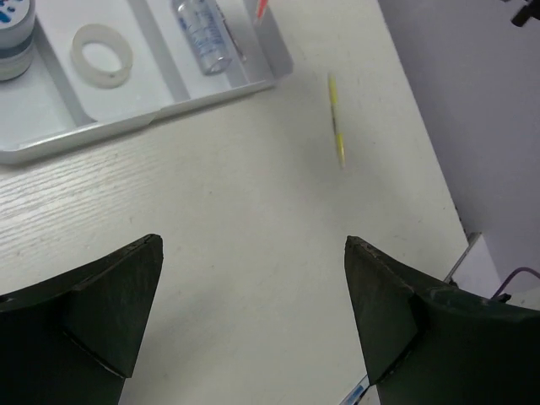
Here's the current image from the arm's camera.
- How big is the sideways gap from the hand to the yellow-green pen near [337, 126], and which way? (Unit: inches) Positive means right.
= 4.5
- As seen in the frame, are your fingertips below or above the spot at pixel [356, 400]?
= above
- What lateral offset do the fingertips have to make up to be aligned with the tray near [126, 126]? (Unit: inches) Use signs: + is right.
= -4.9
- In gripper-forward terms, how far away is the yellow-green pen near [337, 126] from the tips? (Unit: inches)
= 13.2
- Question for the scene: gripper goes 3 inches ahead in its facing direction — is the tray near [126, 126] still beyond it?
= yes
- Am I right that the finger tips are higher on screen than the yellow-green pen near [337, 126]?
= no
